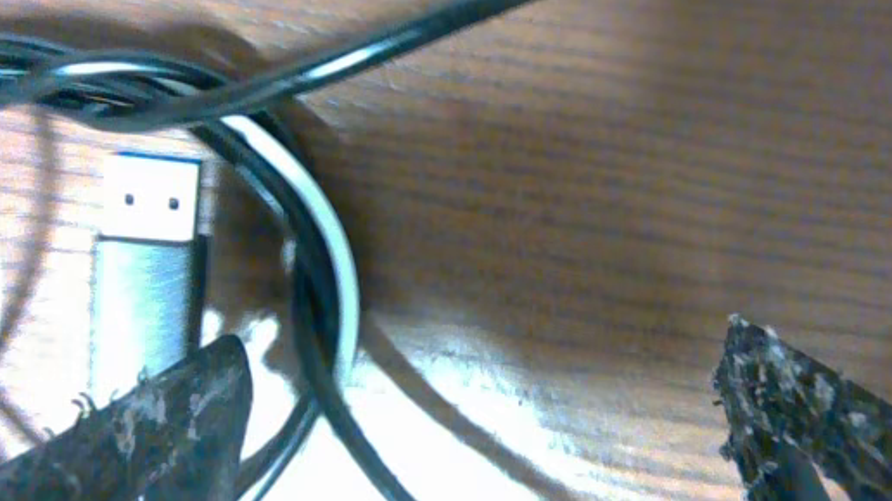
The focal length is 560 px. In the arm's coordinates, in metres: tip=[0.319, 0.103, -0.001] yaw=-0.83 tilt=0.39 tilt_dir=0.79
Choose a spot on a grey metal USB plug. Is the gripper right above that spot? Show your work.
Grey metal USB plug: at (149, 251)
Where the gripper would land: (472, 373)
Gap right in the picture ≈ -0.060 m
Gap up in the picture ≈ 0.023 m
Picture right, in the arm's axes = (cos(yaw), sin(yaw)) = (cos(-0.83), sin(-0.83)) = (0.675, -0.738)
Picture up, in the arm's axes = (-sin(yaw), cos(yaw)) = (0.738, 0.675)
Move = gap right × picture right + gap up × picture up = -0.060 × (0.675, -0.738) + 0.023 × (0.738, 0.675) = (-0.024, 0.060) m
Goal = tip + move = (0.319, 0.103) + (-0.024, 0.060) = (0.295, 0.163) m
Distance to move = √((-0.024)² + 0.060²) = 0.065 m
Lined up (within 0.02 m)? 0.065 ≥ 0.02, so no
